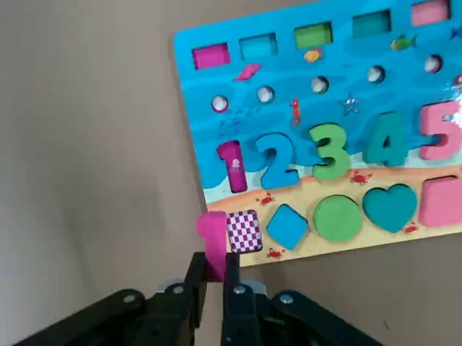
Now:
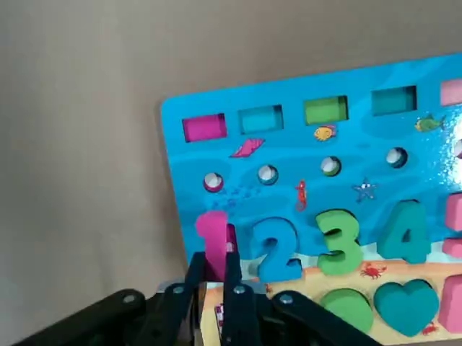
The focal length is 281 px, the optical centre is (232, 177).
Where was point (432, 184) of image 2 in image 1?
[408, 96]
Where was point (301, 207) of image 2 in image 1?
[296, 123]
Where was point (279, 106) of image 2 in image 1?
[273, 33]
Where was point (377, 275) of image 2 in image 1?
[364, 182]
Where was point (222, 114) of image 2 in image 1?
[225, 44]
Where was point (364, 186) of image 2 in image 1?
[349, 101]
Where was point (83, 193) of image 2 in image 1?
[108, 122]
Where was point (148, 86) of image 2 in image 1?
[161, 23]
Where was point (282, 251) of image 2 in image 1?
[281, 162]
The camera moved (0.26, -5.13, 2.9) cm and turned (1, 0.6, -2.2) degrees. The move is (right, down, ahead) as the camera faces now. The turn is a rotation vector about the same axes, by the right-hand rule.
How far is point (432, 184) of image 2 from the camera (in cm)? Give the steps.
In image 1: (408, 96)
Lens distortion: small
Without the rotation = (408, 96) rotated by (-1, -0.6, 2.2) degrees = (406, 108)
Disparity in y = 108 - 184 = -76 px
Pixels from centre = 108 - 177 = -69 px
Depth = (focal length × move down - pixels from centre × move ahead) / disparity = (281 × (-5.13) - (-69) × 2.9) / (-76) = (-1441.53 - (-200.1)) / (-76) = -1241.43 / (-76) = 16.3 cm
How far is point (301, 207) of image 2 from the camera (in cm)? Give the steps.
In image 1: (296, 123)
Lens distortion: small
Without the rotation = (296, 123) rotated by (-1, -0.6, 2.2) degrees = (295, 131)
Disparity in y = 131 - 207 = -76 px
Pixels from centre = 131 - 177 = -46 px
Depth = (focal length × move down - pixels from centre × move ahead) / disparity = (281 × (-5.13) - (-46) × 2.9) / (-76) = (-1441.53 - (-133.4)) / (-76) = -1308.13 / (-76) = 17.2 cm
